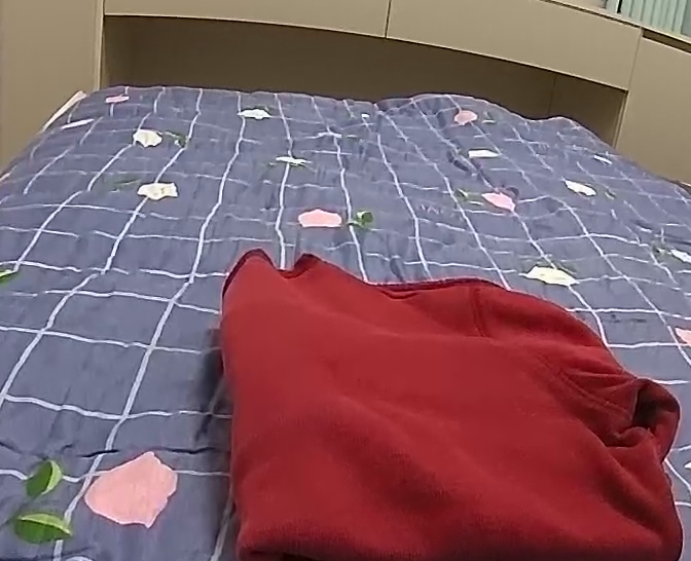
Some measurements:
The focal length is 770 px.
> Distance between the point at (595, 352) and the point at (461, 199) please
(Unit: centimetres)
51.4
> Camera-to-point at (429, 252) range? (Unit: centimetres)
69.9
> I'd like to know the distance between the point at (616, 76) and the dark red fleece garment at (441, 432). (Unit: centimetres)
189.6
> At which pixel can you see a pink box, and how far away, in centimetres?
Not visible.
